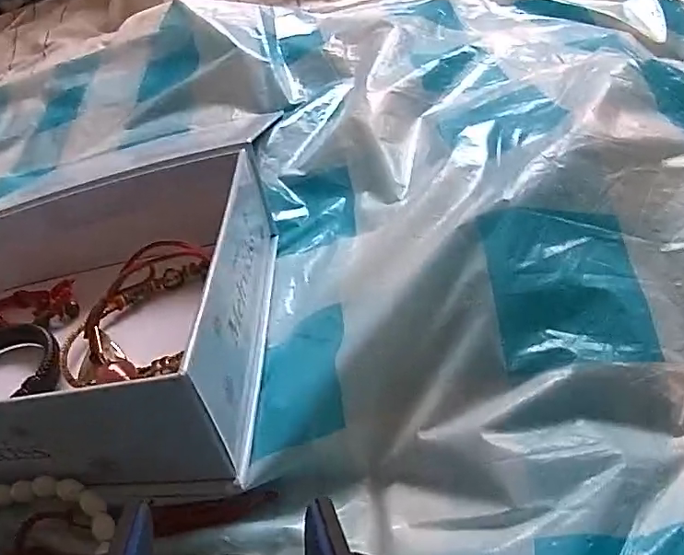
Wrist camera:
Depth reading at the pale blue cardboard box near x=78, y=439 in meters?
Answer:
approx. 0.149 m
What's the depth to the surface at x=124, y=260 in meters?
Answer:
approx. 0.273 m
Can you tell how far the surface at x=38, y=155 is from the camera in meters?
Answer:
approx. 0.417 m
Camera-wise, the surface at x=296, y=512 or the surface at x=103, y=72, which is closer?
Answer:
the surface at x=296, y=512
need distance the surface at x=638, y=121 to the pale blue cardboard box near x=78, y=439
Use meters.
Answer:
approx. 0.246 m
How far back from the lens is the surface at x=26, y=341 in meters?
Answer:
approx. 0.231 m
Is the surface at x=279, y=119 at a shallower depth than the surface at x=638, y=121?
Answer:
no
